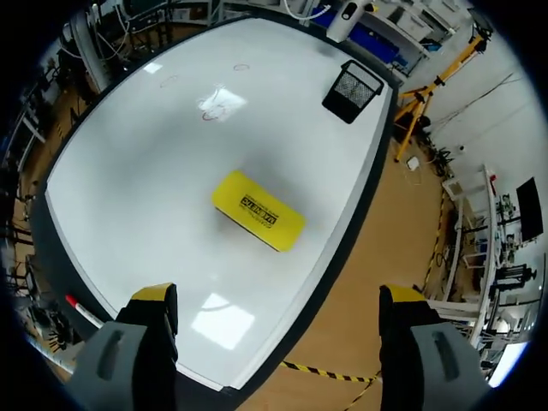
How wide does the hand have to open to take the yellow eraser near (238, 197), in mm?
49 millimetres
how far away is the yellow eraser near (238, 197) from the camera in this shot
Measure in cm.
20 centimetres
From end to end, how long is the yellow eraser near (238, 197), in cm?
11 centimetres
